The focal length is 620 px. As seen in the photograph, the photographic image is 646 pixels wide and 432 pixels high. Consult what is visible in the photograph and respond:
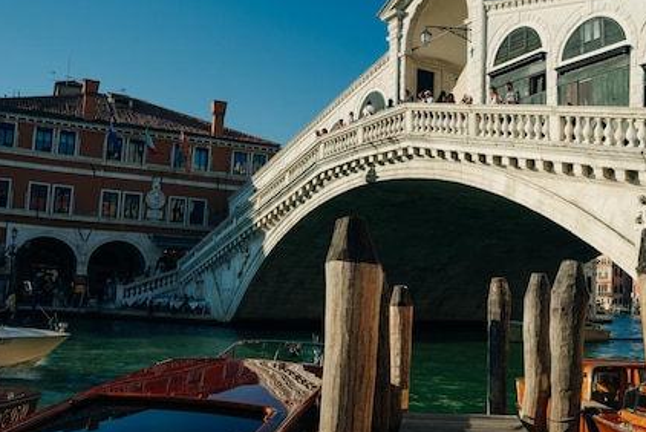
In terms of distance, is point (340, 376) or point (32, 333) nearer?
point (340, 376)

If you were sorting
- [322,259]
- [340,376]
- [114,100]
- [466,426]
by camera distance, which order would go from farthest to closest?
[114,100] → [322,259] → [466,426] → [340,376]

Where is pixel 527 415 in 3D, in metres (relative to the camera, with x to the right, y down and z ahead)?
(1.81, 1.77, 5.25)

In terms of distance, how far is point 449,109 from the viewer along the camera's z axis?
11.3 meters

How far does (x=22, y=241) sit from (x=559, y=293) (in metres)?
25.2

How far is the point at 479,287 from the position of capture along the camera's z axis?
22808 mm

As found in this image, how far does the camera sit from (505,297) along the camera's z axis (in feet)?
20.8

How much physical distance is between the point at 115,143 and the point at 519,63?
17.6 m

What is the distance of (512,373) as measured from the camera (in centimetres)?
1373

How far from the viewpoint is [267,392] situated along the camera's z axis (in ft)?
10.8

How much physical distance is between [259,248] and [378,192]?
610 cm

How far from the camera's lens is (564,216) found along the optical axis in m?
8.98

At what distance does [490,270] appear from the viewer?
2149 centimetres

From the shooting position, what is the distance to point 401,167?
12.8 meters

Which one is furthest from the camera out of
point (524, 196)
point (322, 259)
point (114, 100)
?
point (114, 100)

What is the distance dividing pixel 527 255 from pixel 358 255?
18.3 meters

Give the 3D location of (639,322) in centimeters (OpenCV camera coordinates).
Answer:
(2367, 795, 4407)

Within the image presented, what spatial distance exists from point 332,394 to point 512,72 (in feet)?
41.0

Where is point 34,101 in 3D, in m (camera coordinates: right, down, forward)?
(-12.39, -4.88, 28.04)

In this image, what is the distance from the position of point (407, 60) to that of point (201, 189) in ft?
44.9

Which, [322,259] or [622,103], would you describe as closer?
[622,103]

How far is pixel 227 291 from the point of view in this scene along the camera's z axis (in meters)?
21.6

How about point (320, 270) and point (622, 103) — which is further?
point (320, 270)
